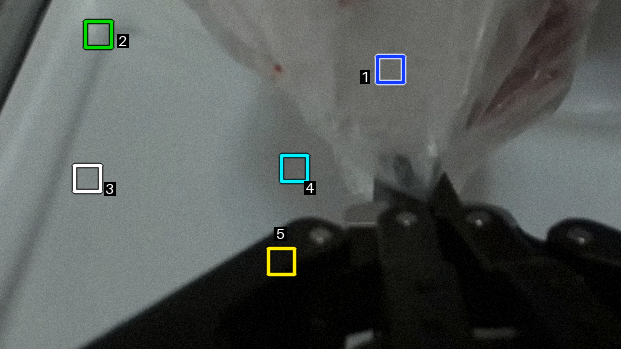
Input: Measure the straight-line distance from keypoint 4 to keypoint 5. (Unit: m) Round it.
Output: The Euclidean distance from keypoint 4 to keypoint 5 measures 0.14 m.
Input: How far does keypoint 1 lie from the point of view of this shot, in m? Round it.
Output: The camera sees keypoint 1 at a depth of 0.15 m.
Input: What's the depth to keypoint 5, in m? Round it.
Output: The estimated depth of keypoint 5 from the camera is 0.11 m.
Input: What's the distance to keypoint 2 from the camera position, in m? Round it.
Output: The distance between the camera and keypoint 2 comes out to 0.25 m.
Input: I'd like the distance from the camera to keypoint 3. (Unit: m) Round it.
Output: The distance between the lens and keypoint 3 is 0.23 m.
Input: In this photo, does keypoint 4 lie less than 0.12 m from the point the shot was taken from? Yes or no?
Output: No.
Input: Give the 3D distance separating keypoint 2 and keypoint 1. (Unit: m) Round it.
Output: A straight line from keypoint 2 to keypoint 1 would be 0.15 m long.
